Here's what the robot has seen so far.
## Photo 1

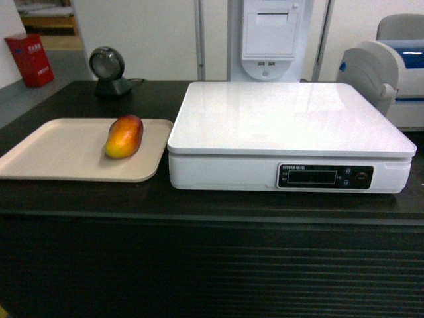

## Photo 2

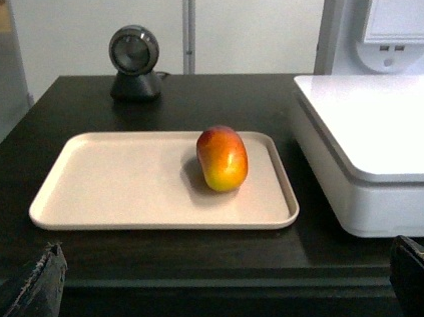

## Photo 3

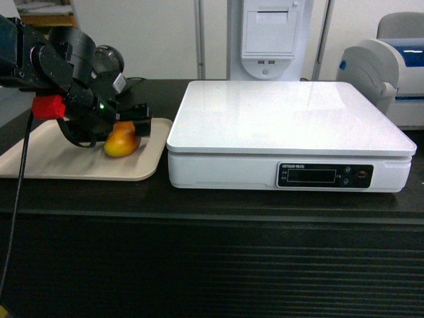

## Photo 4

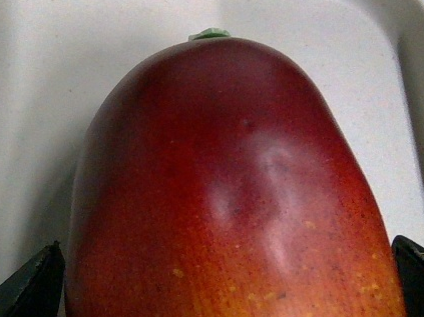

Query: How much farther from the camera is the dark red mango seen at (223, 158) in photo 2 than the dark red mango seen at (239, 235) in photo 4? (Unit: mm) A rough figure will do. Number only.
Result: 403
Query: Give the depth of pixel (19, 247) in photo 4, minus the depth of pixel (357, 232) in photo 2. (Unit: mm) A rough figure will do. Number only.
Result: -290
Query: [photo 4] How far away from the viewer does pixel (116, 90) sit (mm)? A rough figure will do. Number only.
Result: 85
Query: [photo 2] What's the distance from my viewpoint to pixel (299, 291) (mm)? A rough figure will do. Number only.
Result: 395
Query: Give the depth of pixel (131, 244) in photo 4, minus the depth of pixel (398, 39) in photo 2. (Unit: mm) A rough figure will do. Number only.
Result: -568
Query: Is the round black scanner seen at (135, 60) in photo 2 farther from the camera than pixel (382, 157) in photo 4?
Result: Yes
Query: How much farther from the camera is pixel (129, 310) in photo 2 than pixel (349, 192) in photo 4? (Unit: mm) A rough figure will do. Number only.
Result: 320
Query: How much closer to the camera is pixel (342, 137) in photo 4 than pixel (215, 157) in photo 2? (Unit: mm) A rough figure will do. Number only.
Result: 392
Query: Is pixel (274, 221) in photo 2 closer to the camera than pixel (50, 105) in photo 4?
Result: No
